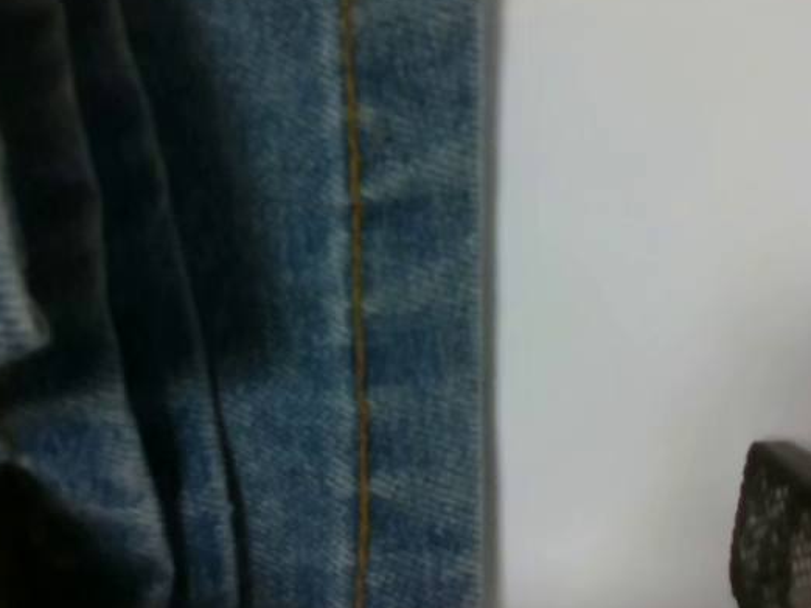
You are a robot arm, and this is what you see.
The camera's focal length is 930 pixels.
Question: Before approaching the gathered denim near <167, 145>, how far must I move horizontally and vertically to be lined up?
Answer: 2.5 cm to the left; 4.7 cm up.

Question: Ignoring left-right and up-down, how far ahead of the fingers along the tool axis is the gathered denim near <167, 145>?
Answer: Around 0.7 cm.

